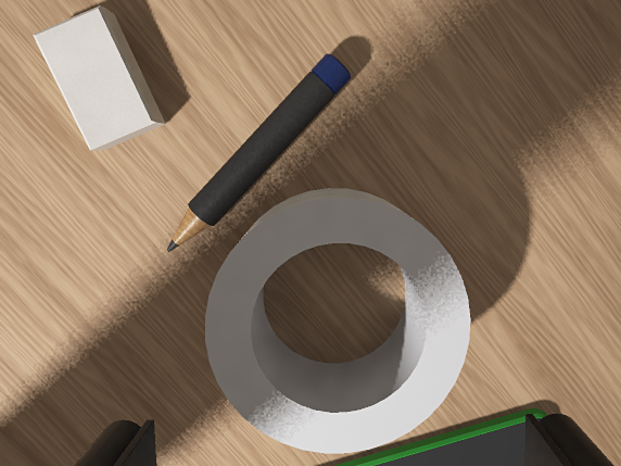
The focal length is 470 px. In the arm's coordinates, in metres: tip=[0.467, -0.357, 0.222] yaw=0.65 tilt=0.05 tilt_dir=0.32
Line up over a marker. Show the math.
Marker: pixel (263, 148)
Going straight down, the gripper lands at: (326, 291)
Error right in the picture ≈ -0.029 m
Error up in the picture ≈ 0.076 m
Picture right, in the arm's axes = (cos(yaw), sin(yaw)) = (cos(0.65), sin(0.65)) = (0.796, 0.605)
Picture up, in the arm's axes = (-sin(yaw), cos(yaw)) = (-0.605, 0.796)
Move = error right · picture right + error up · picture up = -0.029 · (0.796, 0.605) + 0.076 · (-0.605, 0.796) = (-0.069, 0.043) m
Goal = tip + move = (0.467, -0.357) + (-0.069, 0.043) = (0.398, -0.314) m
Distance to move = √((-0.069)² + 0.043²) = 0.081 m
Lined up before the move (within 0.02 m)? 0.081 ≥ 0.02, so no
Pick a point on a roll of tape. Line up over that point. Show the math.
Roll of tape: pixel (357, 387)
Going straight down, the gripper lands at: (326, 291)
Error right in the picture ≈ 0.015 m
Error up in the picture ≈ -0.039 m
Picture right, in the arm's axes = (cos(yaw), sin(yaw)) = (cos(0.65), sin(0.65)) = (0.796, 0.605)
Picture up, in the arm's axes = (-sin(yaw), cos(yaw)) = (-0.605, 0.796)
Move = error right · picture right + error up · picture up = 0.015 · (0.796, 0.605) + (-0.039) · (-0.605, 0.796) = (0.036, -0.022) m
Goal = tip + move = (0.467, -0.357) + (0.036, -0.022) = (0.503, -0.379) m
Distance to move = √(0.036² + (-0.022)²) = 0.042 m
Lined up before the move (within 0.02 m)? 0.042 ≥ 0.02, so no
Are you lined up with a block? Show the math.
Block: pixel (99, 78)
Going straight down, the gripper lands at: (326, 291)
Error right in the picture ≈ -0.102 m
Error up in the picture ≈ 0.108 m
Picture right, in the arm's axes = (cos(yaw), sin(yaw)) = (cos(0.65), sin(0.65)) = (0.796, 0.605)
Picture up, in the arm's axes = (-sin(yaw), cos(yaw)) = (-0.605, 0.796)
Move = error right · picture right + error up · picture up = -0.102 · (0.796, 0.605) + 0.108 · (-0.605, 0.796) = (-0.147, 0.024) m
Goal = tip + move = (0.467, -0.357) + (-0.147, 0.024) = (0.320, -0.333) m
Distance to move = √((-0.147)² + 0.024²) = 0.149 m
Lined up (within 0.02 m)? 0.149 ≥ 0.02, so no
